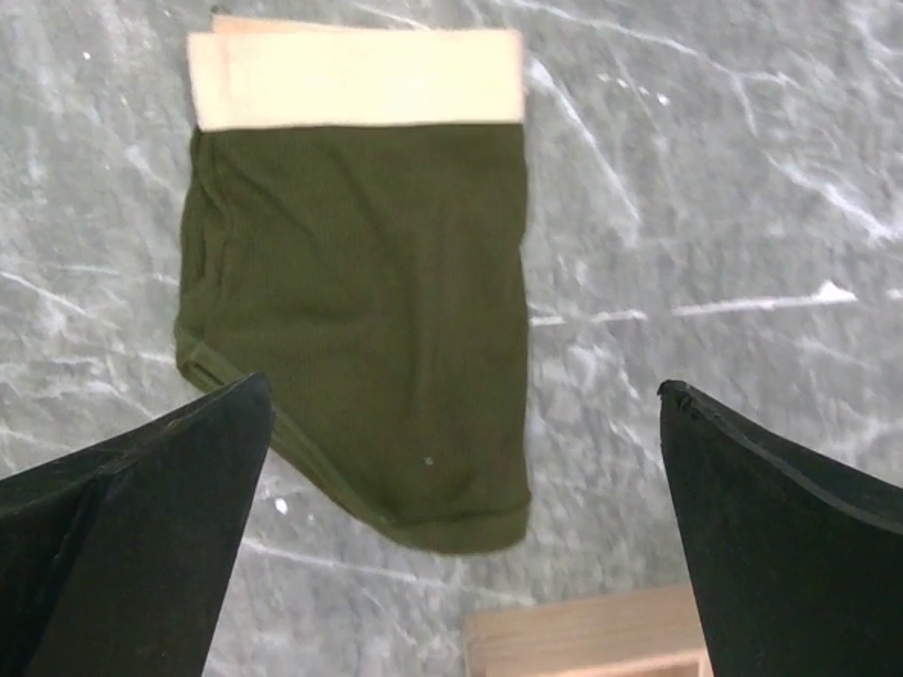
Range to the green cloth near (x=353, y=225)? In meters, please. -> approx. 0.280 m
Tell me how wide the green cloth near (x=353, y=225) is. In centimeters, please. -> approx. 15.4 cm
